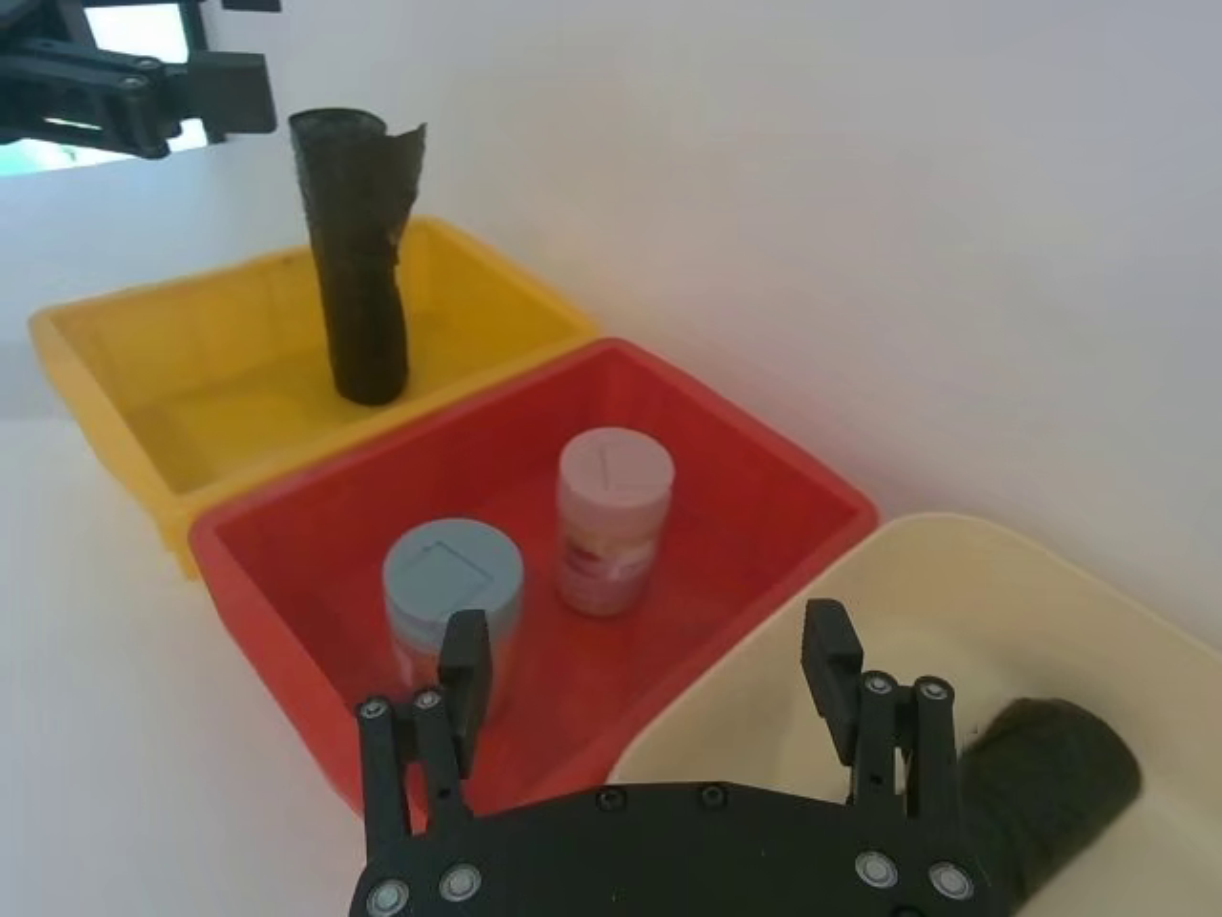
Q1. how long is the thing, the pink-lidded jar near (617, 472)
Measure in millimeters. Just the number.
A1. 90

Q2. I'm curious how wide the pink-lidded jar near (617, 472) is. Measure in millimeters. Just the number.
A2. 44

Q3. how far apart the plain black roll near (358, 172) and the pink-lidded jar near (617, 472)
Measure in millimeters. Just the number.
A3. 195

